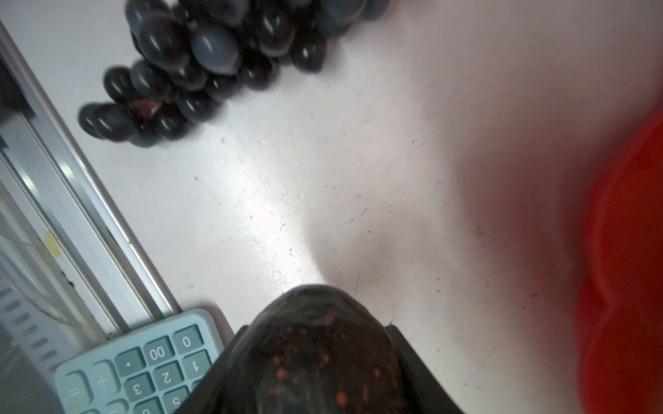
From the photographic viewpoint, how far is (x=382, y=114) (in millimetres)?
135

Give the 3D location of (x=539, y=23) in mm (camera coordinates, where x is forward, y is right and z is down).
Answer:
(122, 116, -90)

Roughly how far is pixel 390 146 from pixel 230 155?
0.321 feet

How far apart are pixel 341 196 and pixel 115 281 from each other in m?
0.169

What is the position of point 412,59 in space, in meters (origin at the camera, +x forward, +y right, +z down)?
(0.129, 0.052, -0.077)

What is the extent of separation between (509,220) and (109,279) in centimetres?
27.0

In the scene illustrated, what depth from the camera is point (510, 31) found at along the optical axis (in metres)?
0.124

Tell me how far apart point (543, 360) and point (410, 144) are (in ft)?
0.542

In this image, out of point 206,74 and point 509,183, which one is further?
point 509,183

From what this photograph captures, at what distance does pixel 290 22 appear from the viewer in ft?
0.303

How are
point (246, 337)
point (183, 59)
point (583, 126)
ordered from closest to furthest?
point (246, 337), point (183, 59), point (583, 126)

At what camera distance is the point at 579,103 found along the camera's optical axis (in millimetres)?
128

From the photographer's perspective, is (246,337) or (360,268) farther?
(360,268)

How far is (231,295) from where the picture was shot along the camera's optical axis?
16.3 cm

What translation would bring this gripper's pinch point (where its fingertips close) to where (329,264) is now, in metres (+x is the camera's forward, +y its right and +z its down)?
(0.060, 0.008, -0.015)

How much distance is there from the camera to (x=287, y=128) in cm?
14.0

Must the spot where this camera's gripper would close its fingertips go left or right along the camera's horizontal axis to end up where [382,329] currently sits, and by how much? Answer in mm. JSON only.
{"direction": "right", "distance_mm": 21}

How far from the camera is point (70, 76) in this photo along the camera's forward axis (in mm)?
143

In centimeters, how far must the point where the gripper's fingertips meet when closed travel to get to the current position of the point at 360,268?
6.7

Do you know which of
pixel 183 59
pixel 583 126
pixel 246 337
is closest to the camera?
pixel 246 337

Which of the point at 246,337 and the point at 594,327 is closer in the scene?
the point at 246,337

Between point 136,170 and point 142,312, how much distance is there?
0.096 meters

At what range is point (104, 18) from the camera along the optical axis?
13.5cm

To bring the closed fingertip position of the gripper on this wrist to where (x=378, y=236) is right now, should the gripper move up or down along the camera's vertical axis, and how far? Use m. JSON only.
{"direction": "up", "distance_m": 0.033}

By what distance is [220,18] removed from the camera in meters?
0.083

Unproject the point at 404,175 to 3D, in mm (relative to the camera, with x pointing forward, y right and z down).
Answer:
(141, 52, -18)

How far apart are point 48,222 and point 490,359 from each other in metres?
0.318
